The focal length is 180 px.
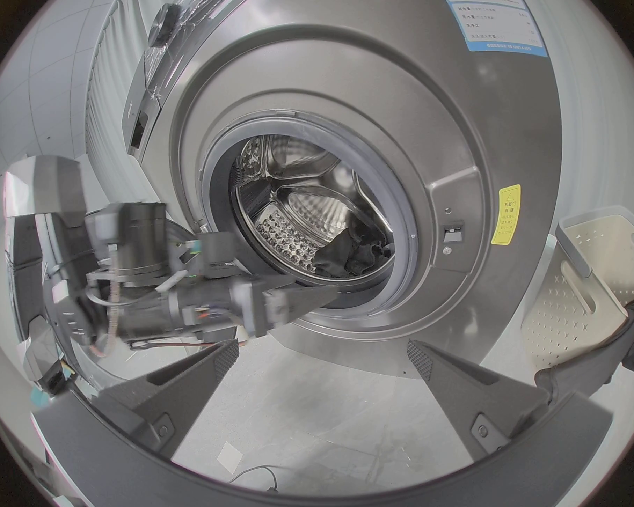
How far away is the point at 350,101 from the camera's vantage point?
109mm

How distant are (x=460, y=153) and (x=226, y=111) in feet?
0.721

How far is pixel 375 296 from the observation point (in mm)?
243

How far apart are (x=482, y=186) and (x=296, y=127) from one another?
0.517ft

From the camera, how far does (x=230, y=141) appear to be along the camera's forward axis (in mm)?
167

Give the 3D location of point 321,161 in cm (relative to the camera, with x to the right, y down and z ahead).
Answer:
(1.2, -23.7, 43.4)

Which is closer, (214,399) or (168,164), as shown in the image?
(168,164)

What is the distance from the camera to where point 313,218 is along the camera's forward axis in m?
0.555

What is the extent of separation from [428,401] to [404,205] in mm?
511

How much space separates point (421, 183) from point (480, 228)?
0.221ft

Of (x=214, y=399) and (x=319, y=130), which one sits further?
(x=214, y=399)

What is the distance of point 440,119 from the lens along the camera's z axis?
0.295 feet

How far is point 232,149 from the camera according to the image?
18.4 cm

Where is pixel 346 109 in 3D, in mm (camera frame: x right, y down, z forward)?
(23, -110, 115)

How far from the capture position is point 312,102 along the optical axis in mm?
120

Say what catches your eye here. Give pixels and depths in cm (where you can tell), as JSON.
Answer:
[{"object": "dark garment", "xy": [613, 353]}, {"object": "cream perforated laundry basket", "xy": [598, 276]}, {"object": "drum", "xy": [349, 251], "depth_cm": 42.3}]

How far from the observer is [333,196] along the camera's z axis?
1.589 feet

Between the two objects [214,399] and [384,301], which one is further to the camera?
[214,399]
